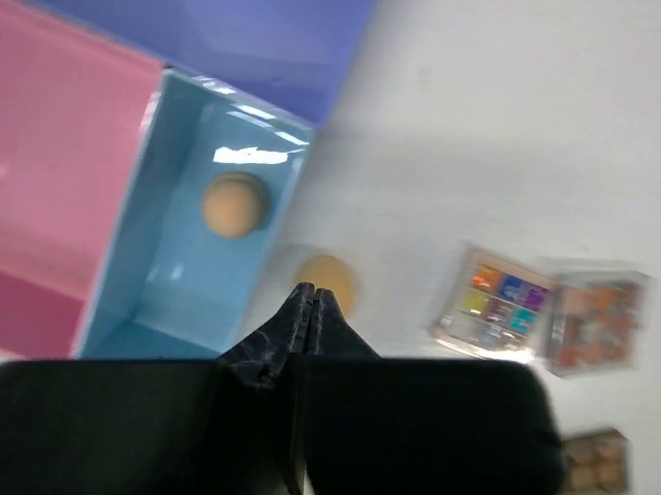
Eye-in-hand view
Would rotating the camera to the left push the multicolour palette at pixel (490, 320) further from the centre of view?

Yes

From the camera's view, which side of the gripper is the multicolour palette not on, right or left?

Left

